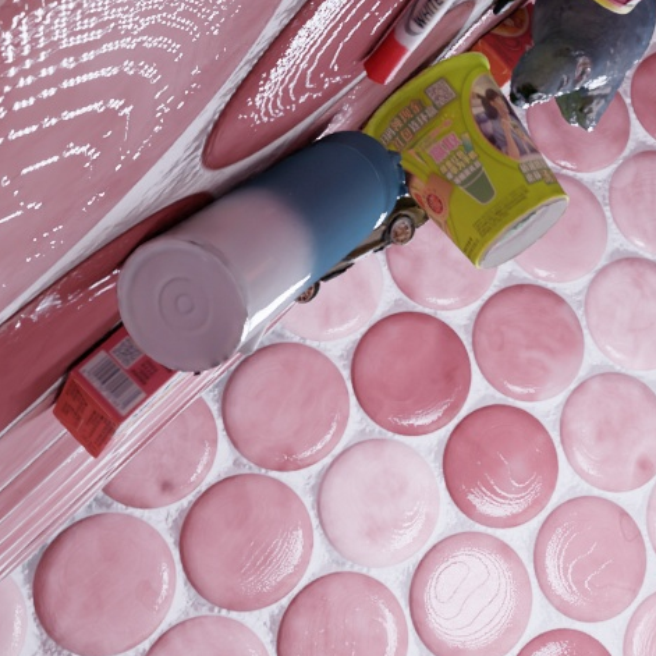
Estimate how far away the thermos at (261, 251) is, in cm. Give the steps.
Edges: (130, 338), (402, 168)
True span across the view ≈ 16.5 cm
Apparent span = √((402 − 130)² + (338 − 168)²) = 321 px
Focal length ≈ 1280 px
Depth = focal length × true span / apparent span = 1280 × 16.5 / 321 = 65.8 cm
